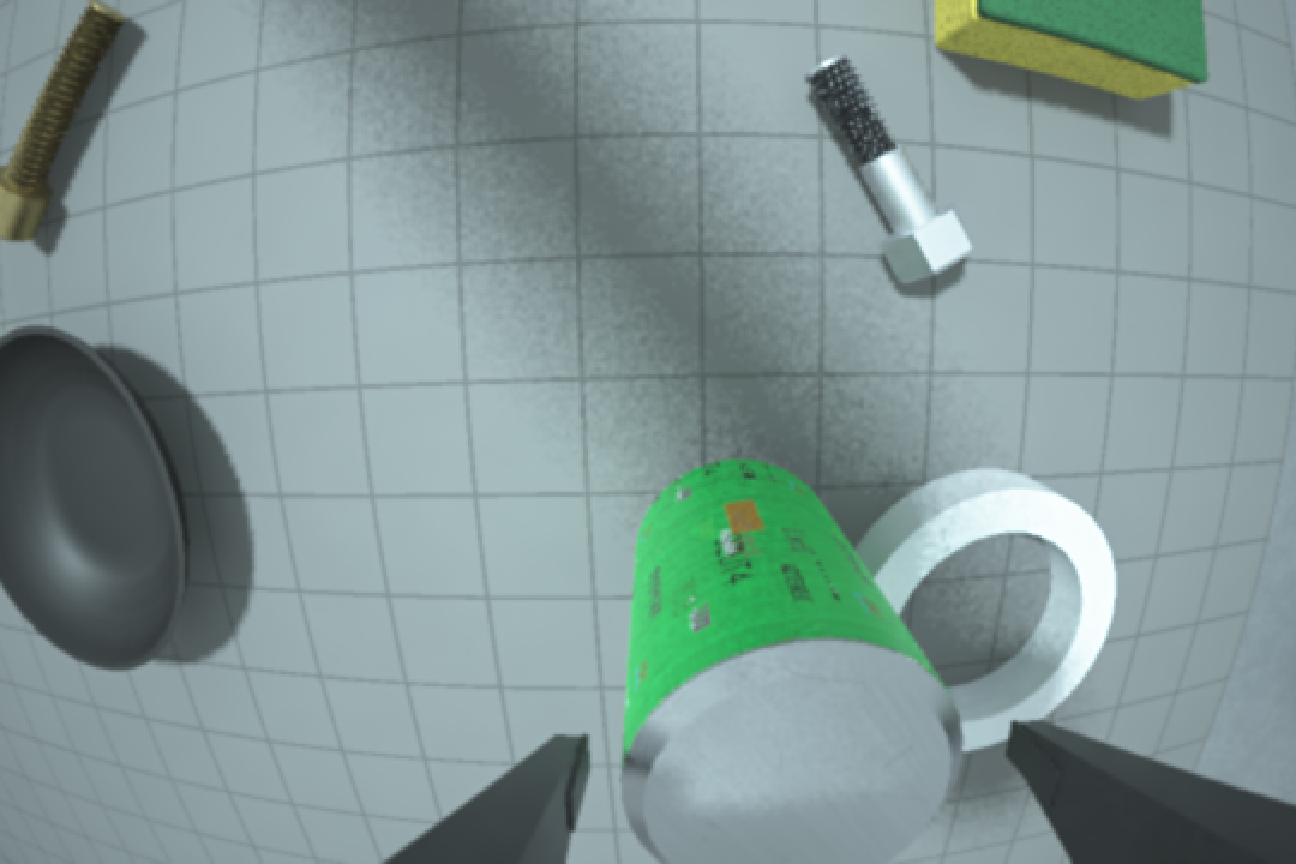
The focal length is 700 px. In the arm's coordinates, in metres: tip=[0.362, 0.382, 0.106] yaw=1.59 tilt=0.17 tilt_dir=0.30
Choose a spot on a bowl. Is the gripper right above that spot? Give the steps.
Bowl: at (75, 498)
Where the gripper would land: (743, 540)
Gap right in the image: about -0.276 m
Gap up in the image: about 0.005 m
Image right, in the arm's axes = (cos(yaw), sin(yaw)) = (cos(1.59), sin(1.59)) = (-0.019, 1.000)
Image up, in the arm's axes = (-sin(yaw), cos(yaw)) = (-1.000, -0.019)
Move = gap right * image right + gap up * image up = -0.276 * (-0.019, 1.000) + 0.005 * (-1.000, -0.019) = (0.000, -0.276) m
Goal = tip + move = (0.362, 0.382) + (0.000, -0.276) = (0.362, 0.106) m
Length of the move = sqrt(0.000^2 + (-0.276)^2) = 0.276 m
Lined up (within 0.02 m)? 0.276 >= 0.02, so no
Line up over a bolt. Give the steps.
Bolt: at (891, 178)
Where the gripper would land: (743, 540)
Gap right in the image: about 0.038 m
Gap up in the image: about 0.115 m
Image right, in the arm's axes = (cos(yaw), sin(yaw)) = (cos(1.59), sin(1.59)) = (-0.019, 1.000)
Image up, in the arm's axes = (-sin(yaw), cos(yaw)) = (-1.000, -0.019)
Move = gap right * image right + gap up * image up = 0.038 * (-0.019, 1.000) + 0.115 * (-1.000, -0.019) = (-0.116, 0.036) m
Goal = tip + move = (0.362, 0.382) + (-0.116, 0.036) = (0.246, 0.418) m
Length of the move = sqrt((-0.116)^2 + 0.036^2) = 0.121 m
Lined up already (within 0.02 m)? 0.121 >= 0.02, so no
